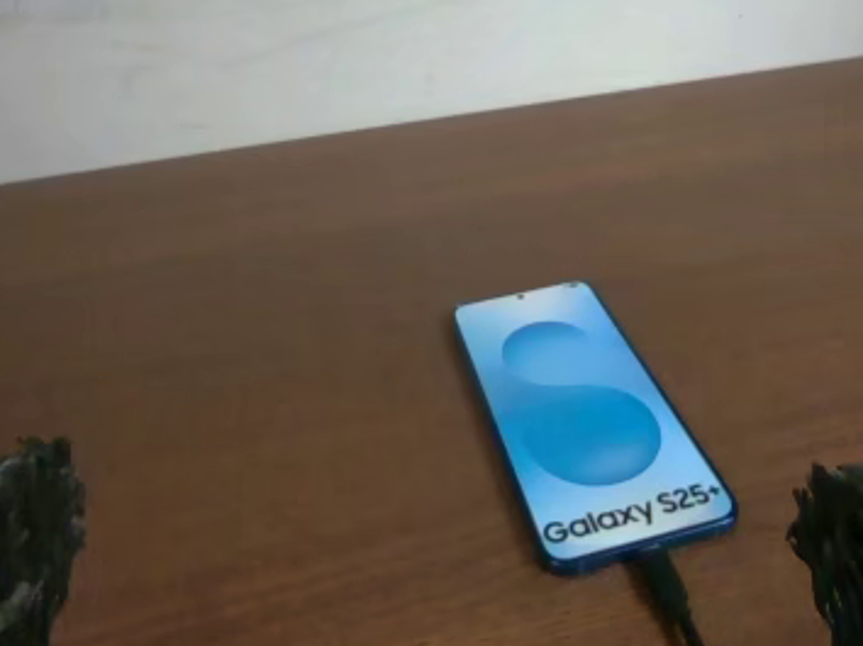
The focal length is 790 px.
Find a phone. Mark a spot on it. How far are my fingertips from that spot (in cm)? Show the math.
Where the fingertips would meet: at (446, 501), depth ≈ 9.5 cm
Phone: at (625, 491), depth ≈ 30.0 cm
Forward = object depth - fingertip depth = 30.0 - 9.5 = 20.5 cm
Right of the fingertips ≈ 6.6 cm
Down from the fingertips ≈ 6.9 cm
Total distance = √(forward² + right² + down²) = √(20.5² + 6.6² + 6.9²) = 22.6 cm
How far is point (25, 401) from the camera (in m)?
0.38
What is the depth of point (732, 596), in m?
0.27
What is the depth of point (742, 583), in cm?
27.2
